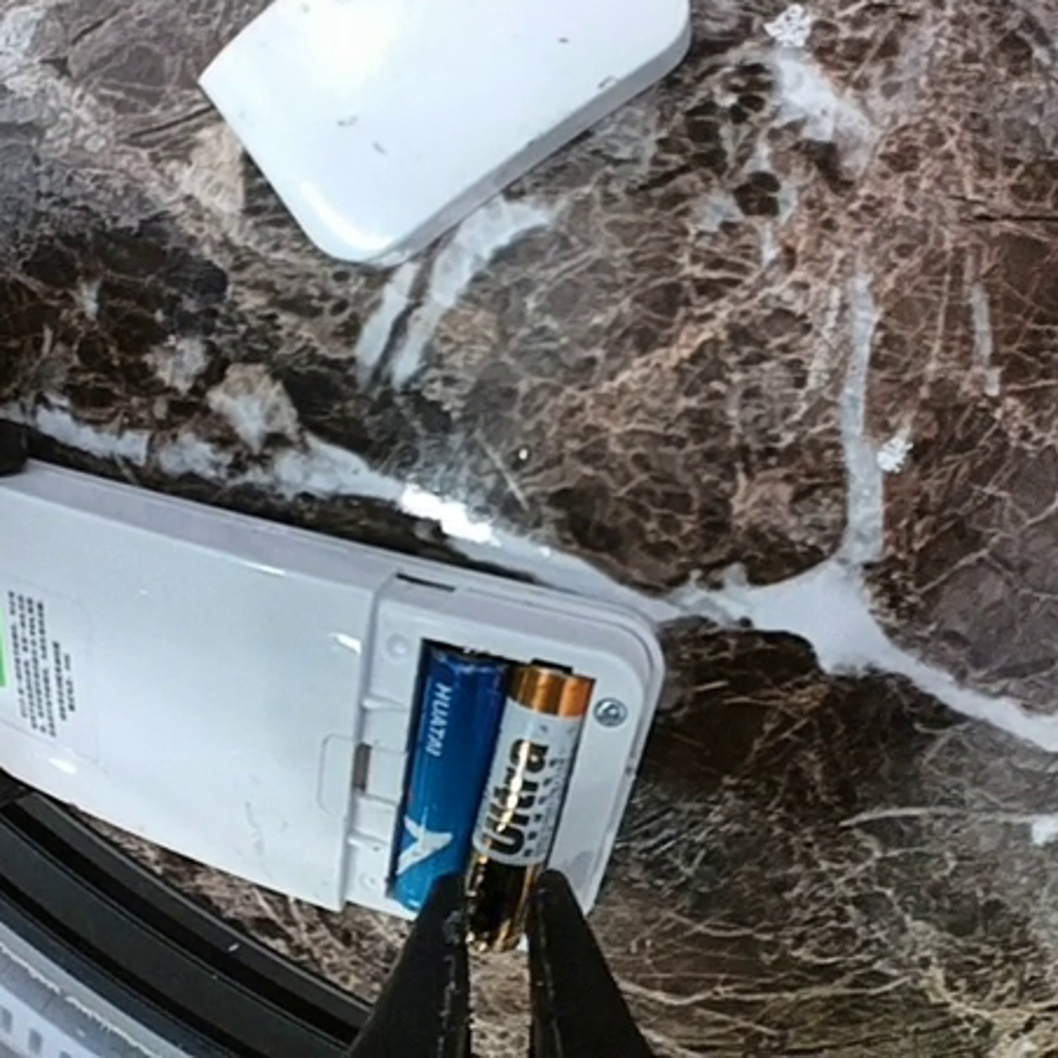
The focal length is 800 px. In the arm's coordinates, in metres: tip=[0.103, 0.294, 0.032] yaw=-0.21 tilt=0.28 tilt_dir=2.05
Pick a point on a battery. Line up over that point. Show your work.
Battery: pixel (546, 701)
Spot straight below the gripper: (505, 879)
Error right in the image ≈ 0.005 m
Error up in the image ≈ 0.027 m
Image right, in the arm's axes = (cos(yaw), sin(yaw)) = (cos(-0.21), sin(-0.21)) = (0.978, -0.208)
Image up, in the arm's axes = (-sin(yaw), cos(yaw)) = (0.208, 0.978)
Move = error right × image right + error up × image up = 0.005 × (0.978, -0.208) + 0.027 × (0.208, 0.978) = (0.011, 0.025) m
Goal = tip + move = (0.103, 0.294) + (0.011, 0.025) = (0.114, 0.319) m
Length of the move = √(0.011² + 0.025²) = 0.027 m
Lined up already (within 0.02 m)? 0.027 ≥ 0.02, so no
